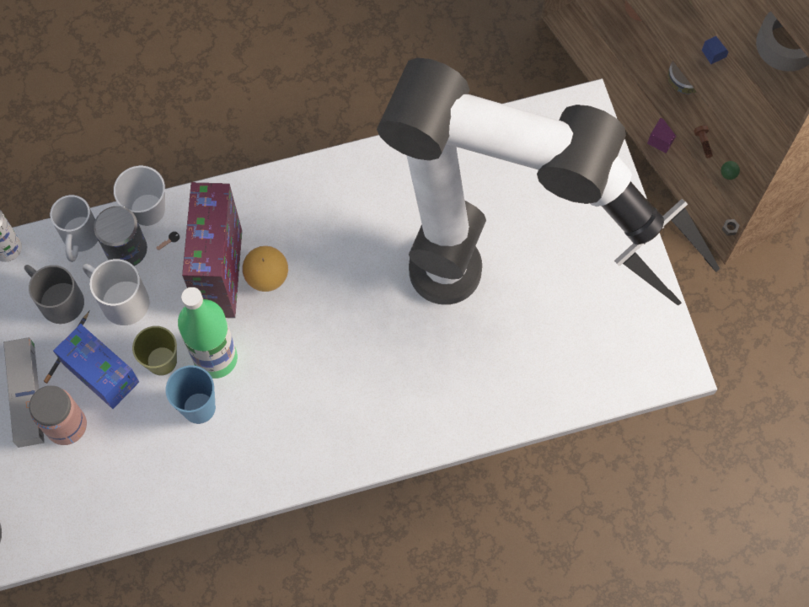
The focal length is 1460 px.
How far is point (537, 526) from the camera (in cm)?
307.7
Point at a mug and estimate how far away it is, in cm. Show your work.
Position in the image: (118, 291)
Edges: (104, 261), (134, 322)
Span in pixels = √((134 − 104)² + (322 − 261)²) = 68 px
Physical span ≈ 11.6 cm
Depth = focal length × physical span ÷ span in pixels = 1460 × 11.6 ÷ 68 = 249.1 cm
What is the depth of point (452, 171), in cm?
215.7
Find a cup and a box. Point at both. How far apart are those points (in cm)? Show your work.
Cup: at (141, 194), depth ≈ 260.5 cm
Box: at (22, 390), depth ≈ 245.0 cm
Gap across the image ≈ 38.3 cm
Depth gap = 260.5 − 245.0 = 15.5 cm
Straight-line distance = √(gap across the image² + depth gap²) = √(38.3² + 15.5²) = 41.3 cm
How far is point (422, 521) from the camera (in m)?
3.081
